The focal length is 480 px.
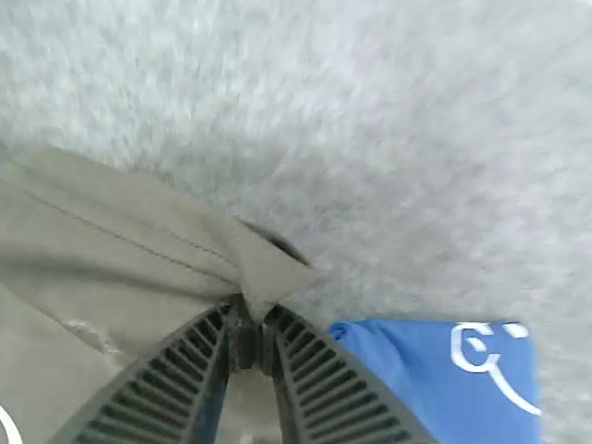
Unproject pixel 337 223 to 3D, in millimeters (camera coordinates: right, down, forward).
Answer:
(25, 1, 293)

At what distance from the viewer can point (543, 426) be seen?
300 mm

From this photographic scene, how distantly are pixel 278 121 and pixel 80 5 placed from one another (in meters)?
0.132

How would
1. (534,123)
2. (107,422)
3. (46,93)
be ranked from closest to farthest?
(107,422), (46,93), (534,123)

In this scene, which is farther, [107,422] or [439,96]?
[439,96]

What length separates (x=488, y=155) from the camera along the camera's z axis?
1.054ft

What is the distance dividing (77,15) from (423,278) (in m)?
0.255

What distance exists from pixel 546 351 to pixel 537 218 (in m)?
0.083

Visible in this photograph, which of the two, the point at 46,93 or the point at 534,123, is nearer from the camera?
the point at 46,93

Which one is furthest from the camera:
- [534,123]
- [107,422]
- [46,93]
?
[534,123]

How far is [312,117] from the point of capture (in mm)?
300

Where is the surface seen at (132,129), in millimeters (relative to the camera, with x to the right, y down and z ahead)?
(-94, -53, 275)

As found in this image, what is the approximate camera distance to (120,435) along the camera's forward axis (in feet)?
0.214

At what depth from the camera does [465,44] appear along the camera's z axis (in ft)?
1.084

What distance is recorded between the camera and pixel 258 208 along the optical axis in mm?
284

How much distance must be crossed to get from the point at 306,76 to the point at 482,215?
0.462ft

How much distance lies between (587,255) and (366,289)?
0.153 m

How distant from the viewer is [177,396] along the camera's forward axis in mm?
76

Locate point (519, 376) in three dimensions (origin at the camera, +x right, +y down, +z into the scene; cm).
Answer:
(12.5, 8.7, 27.9)

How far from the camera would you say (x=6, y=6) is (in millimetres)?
270

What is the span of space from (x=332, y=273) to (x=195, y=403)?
0.216 m

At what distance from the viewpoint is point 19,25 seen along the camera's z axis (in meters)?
0.270

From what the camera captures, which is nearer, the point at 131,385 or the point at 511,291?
the point at 131,385
